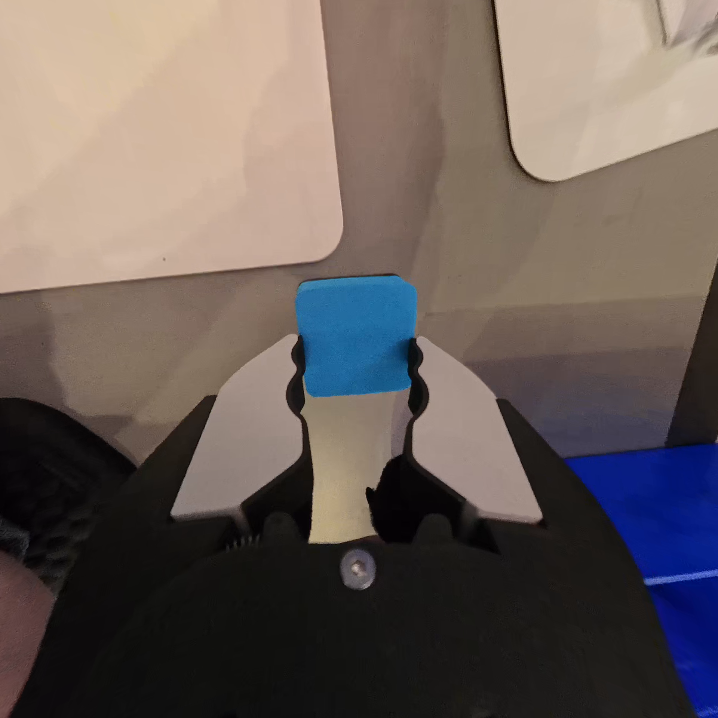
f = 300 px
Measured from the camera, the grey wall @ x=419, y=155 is 165 mm away.
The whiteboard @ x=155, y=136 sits 149 mm from the camera.
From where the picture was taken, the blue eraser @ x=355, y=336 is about 127 mm away.
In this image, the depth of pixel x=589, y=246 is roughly 191 mm.
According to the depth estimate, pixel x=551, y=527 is 60 mm from the camera.
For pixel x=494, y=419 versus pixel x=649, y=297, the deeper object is pixel x=649, y=297.
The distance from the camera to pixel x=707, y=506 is 182 mm.
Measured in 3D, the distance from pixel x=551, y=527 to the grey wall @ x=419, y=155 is 179 mm.
